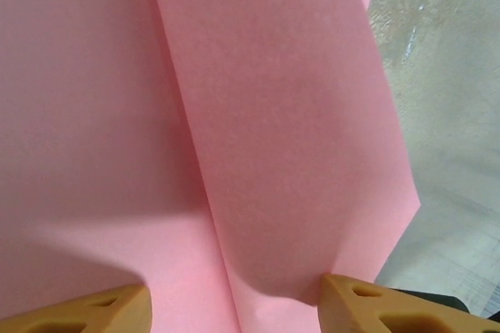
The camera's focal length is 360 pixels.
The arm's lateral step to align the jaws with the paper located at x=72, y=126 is 2.8 cm to the left.
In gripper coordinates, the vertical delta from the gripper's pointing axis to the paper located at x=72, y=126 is 4.9 cm up.
